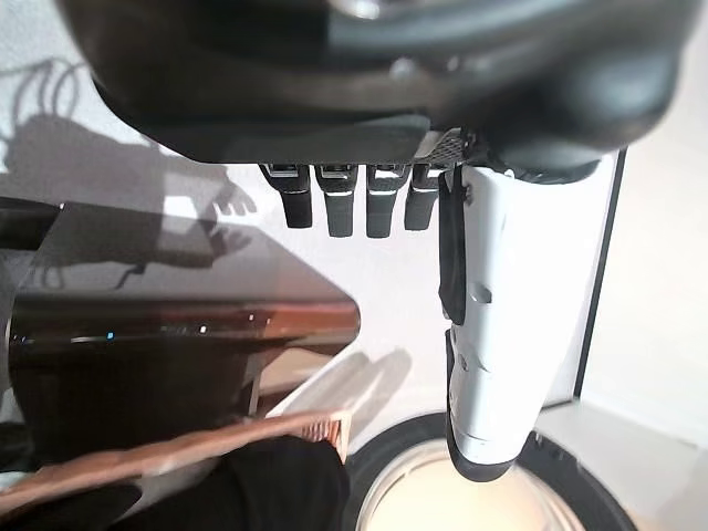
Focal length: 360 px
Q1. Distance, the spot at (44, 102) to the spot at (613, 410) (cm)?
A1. 185.7 cm

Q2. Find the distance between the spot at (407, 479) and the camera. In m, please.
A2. 0.514 m

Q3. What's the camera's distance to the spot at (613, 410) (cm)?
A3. 139.7 cm

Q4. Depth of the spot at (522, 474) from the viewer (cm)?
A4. 48.7 cm

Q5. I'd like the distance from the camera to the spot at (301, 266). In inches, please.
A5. 19.0 in

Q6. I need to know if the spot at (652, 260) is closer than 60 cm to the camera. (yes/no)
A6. No

